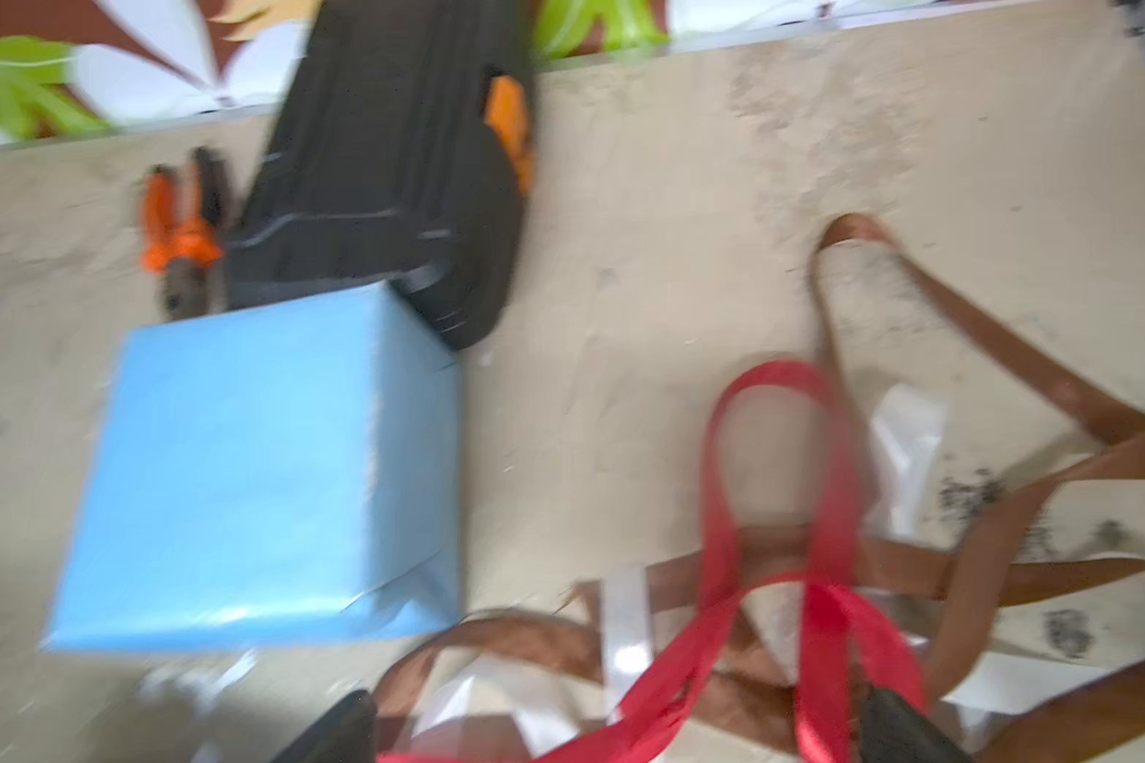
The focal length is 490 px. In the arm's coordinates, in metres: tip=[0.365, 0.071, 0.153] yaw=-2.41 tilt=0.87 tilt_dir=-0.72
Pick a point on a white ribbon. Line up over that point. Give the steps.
White ribbon: at (628, 631)
Going straight down, the gripper lands at: (661, 684)
Error right in the image ≈ -0.016 m
Error up in the image ≈ 0.020 m
Image right, in the arm's axes = (cos(yaw), sin(yaw)) = (cos(-2.41), sin(-2.41)) = (-0.744, -0.668)
Image up, in the arm's axes = (-sin(yaw), cos(yaw)) = (0.668, -0.744)
Move = error right * image right + error up * image up = -0.016 * (-0.744, -0.668) + 0.020 * (0.668, -0.744) = (0.025, -0.004) m
New position = tip + move = (0.365, 0.071) + (0.025, -0.004) = (0.390, 0.067) m
Distance to move = sqrt(0.025^2 + (-0.004)^2) = 0.025 m
Lined up to begin with (within 0.02 m)? 0.025 >= 0.02, so no
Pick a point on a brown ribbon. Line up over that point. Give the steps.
Brown ribbon: at (1058, 572)
Going straight down, the gripper lands at: (661, 684)
Error right in the image ≈ 0.172 m
Error up in the image ≈ 0.042 m
Image right, in the arm's axes = (cos(yaw), sin(yaw)) = (cos(-2.41), sin(-2.41)) = (-0.744, -0.668)
Image up, in the arm's axes = (-sin(yaw), cos(yaw)) = (0.668, -0.744)
Move = error right * image right + error up * image up = 0.172 * (-0.744, -0.668) + 0.042 * (0.668, -0.744) = (-0.100, -0.146) m
New position = tip + move = (0.365, 0.071) + (-0.100, -0.146) = (0.265, -0.075) m
Distance to move = sqrt((-0.100)^2 + (-0.146)^2) = 0.177 m
Lined up to begin with (within 0.02 m)? 0.177 >= 0.02, so no
